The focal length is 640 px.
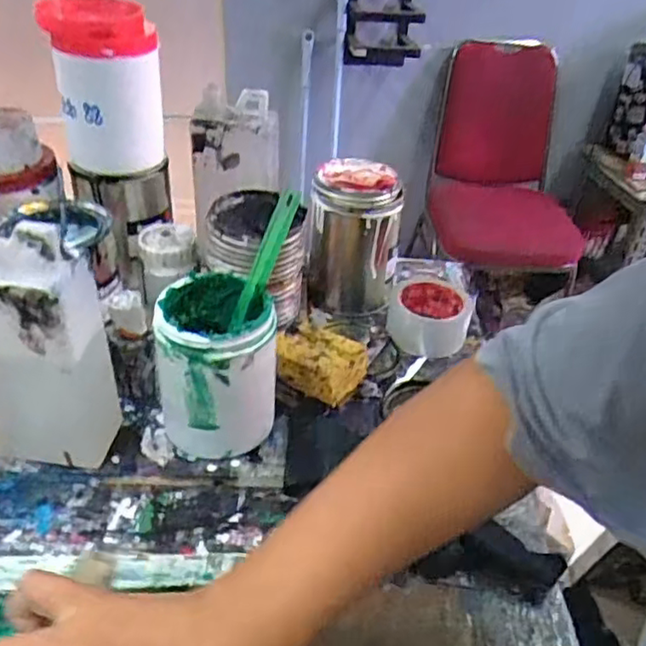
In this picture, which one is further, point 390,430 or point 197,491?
point 197,491

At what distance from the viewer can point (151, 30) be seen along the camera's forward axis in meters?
0.659

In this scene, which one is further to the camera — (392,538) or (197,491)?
(197,491)

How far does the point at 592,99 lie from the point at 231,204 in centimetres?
200.7

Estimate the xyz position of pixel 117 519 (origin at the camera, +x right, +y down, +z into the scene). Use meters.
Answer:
(-0.172, 0.165, 0.542)

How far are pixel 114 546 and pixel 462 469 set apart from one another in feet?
1.017

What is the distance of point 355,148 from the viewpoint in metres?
2.347

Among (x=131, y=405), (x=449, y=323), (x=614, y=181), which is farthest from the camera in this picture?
(x=614, y=181)

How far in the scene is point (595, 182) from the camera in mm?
1925

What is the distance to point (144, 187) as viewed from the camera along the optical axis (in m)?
0.723

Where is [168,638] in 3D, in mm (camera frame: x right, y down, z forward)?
(-75, 154, 315)

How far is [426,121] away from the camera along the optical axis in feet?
7.254

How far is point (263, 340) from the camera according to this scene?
20.63 inches

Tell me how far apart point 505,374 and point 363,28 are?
61.87 inches

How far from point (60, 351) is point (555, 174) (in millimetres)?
2261

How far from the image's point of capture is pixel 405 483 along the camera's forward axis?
0.363 metres

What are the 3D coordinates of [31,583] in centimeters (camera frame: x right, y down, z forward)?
(-15.3, 13.7, 34.0)

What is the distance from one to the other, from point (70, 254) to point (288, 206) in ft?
0.548

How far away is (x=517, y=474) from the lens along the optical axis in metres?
0.379

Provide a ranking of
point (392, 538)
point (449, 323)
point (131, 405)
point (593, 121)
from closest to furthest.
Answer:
point (392, 538) < point (131, 405) < point (449, 323) < point (593, 121)

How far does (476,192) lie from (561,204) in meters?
0.321

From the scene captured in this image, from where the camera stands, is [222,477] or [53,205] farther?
[53,205]

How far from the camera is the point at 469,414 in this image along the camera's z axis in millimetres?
371
